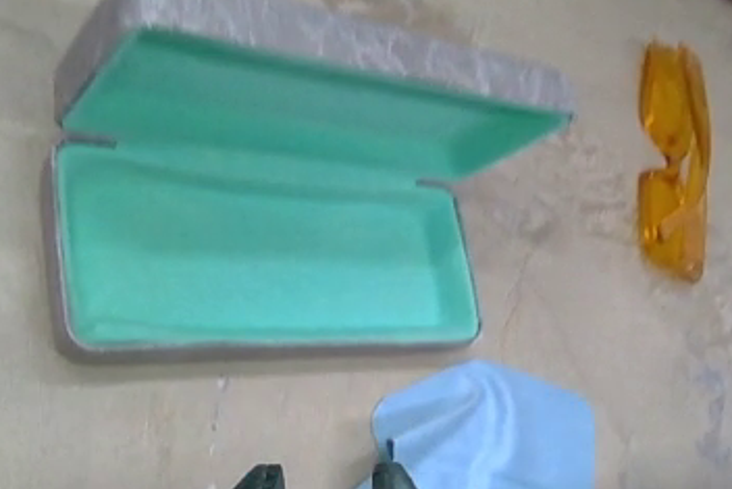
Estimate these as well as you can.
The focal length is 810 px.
Q1. width of the open grey case?
1. 19.5 cm 2. 10.6 cm 3. 3.1 cm 4. 5.7 cm
A1. 2. 10.6 cm

Q2. What depth does the camera see the open grey case at?
1. 28.5 cm 2. 55.6 cm
A2. 1. 28.5 cm

